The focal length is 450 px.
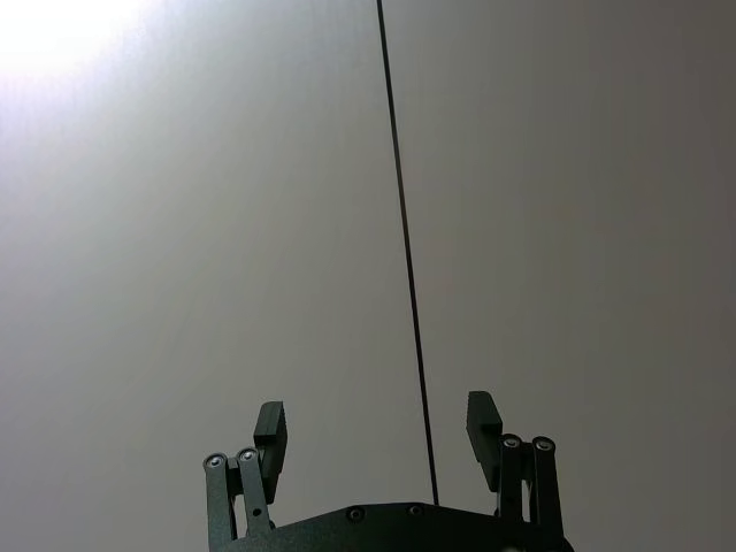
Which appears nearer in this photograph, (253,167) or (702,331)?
(702,331)

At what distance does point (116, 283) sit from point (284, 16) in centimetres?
34.2

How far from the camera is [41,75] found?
1.841 ft

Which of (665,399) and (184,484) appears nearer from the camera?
(665,399)

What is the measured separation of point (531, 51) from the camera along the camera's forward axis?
37.8 centimetres

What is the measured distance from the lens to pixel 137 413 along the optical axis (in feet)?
1.618

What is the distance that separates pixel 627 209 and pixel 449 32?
0.711 ft

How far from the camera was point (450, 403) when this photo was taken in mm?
385

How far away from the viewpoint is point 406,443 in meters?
0.396

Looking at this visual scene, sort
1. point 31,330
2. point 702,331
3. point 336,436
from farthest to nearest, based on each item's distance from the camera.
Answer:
point 31,330 > point 336,436 > point 702,331

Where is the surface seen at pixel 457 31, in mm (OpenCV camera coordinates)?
(83, -218, 400)

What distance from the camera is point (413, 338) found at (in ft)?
1.312

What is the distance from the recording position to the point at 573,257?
0.360m

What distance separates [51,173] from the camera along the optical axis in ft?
1.803

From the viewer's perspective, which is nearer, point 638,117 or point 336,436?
point 638,117

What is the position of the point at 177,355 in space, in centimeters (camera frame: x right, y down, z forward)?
(-19.8, 8.5, 47.9)

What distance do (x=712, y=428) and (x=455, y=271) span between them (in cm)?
21.6

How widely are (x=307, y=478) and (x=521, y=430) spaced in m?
0.200

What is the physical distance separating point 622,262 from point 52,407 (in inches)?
24.62

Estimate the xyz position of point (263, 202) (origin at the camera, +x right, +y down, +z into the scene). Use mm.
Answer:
(-101, -74, 455)

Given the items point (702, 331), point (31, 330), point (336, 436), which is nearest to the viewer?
point (702, 331)

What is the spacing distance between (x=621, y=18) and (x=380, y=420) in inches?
15.21

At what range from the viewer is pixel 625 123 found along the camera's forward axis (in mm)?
352
